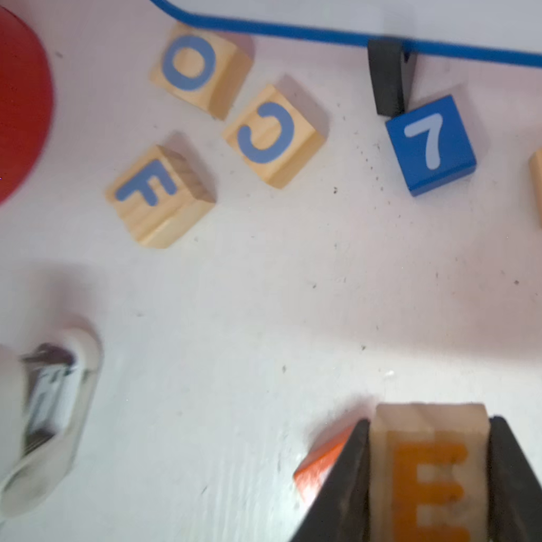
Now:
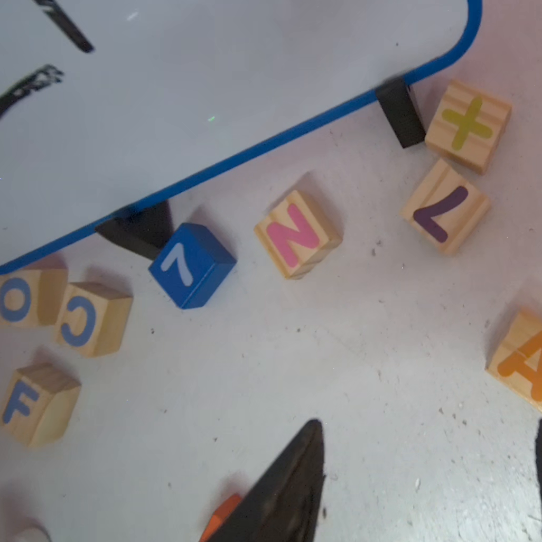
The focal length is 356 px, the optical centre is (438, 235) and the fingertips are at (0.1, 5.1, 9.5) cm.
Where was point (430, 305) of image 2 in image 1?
out of view
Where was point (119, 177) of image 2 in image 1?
[419, 9]
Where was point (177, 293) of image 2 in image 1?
[410, 170]
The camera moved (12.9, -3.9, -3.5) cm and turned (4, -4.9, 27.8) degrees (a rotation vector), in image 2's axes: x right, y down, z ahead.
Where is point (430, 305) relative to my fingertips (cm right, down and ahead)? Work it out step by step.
In image 1: out of view, so can't triangulate
Depth by eye ≈ 17.7 cm
Right of the camera ≈ -0.4 cm
Down from the camera ≈ 3.3 cm
Offset = (right, down, depth) - fingertips = (-0.4, 3.3, 17.7) - (0.1, 5.1, 9.5) = (-0.5, -1.8, 8.2) cm
Is that point where the fingertips would close? no
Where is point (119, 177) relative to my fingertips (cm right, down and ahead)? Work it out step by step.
In image 1: (419, 9)
Lens distortion: small
With the camera's turn undone = (419, 9) rotated by (-4, 4.9, -27.8) degrees = (356, 70)
Disparity in x = 356 - 119 = 237 px
Pixels from centre = 356 - 438 = -82 px
Depth = (focal length * move right - pixels from centre * move ahead) / disparity = (356 * 12.9 - (-82) * (-3.5)) / 237 = (4592.4 - 287) / 237 = 4305.4 / 237 = 18.2 cm
Right of the camera ≈ -16.3 cm
Down from the camera ≈ -2.8 cm
Offset = (right, down, depth) - fingertips = (-16.3, -2.8, 18.2) - (0.1, 5.1, 9.5) = (-16.4, -7.9, 8.7) cm
Is that point where the fingertips would close? no
